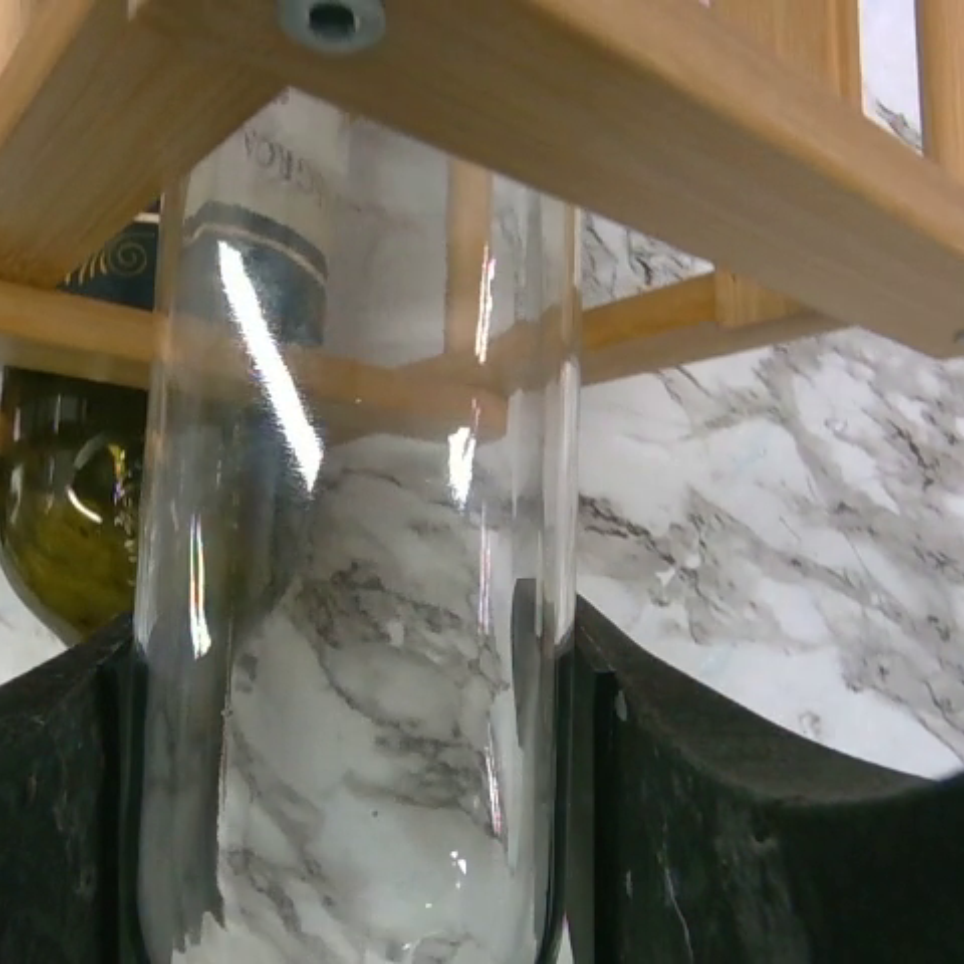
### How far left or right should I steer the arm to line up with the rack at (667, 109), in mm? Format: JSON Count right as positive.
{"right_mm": 27}

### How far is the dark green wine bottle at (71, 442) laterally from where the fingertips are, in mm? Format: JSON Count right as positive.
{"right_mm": -67}

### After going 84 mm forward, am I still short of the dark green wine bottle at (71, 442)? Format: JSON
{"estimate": false}

